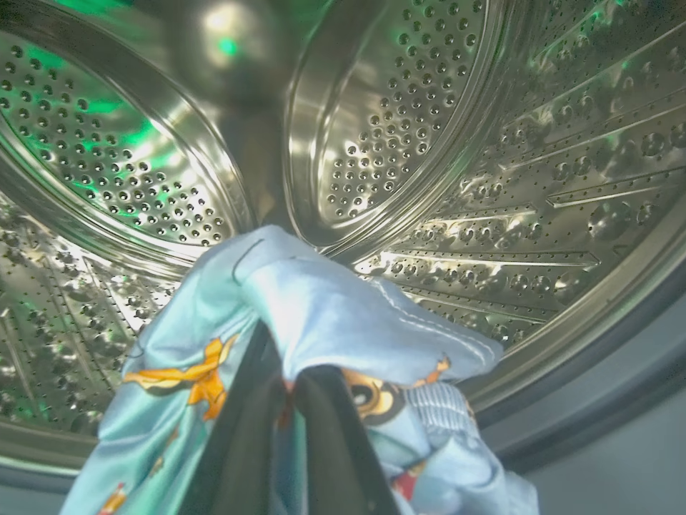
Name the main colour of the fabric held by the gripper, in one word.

Blue

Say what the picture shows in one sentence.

A dark two-fingered gripper holds a shiny, light blue printed garment inside the metal drum of a washing machine or dryer.

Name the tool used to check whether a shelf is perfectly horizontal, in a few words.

A spirit level

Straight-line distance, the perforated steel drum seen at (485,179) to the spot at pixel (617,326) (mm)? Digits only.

225

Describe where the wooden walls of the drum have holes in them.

The drum's walls are shiny metal, not wood, and the holes are spread across its back and sides.

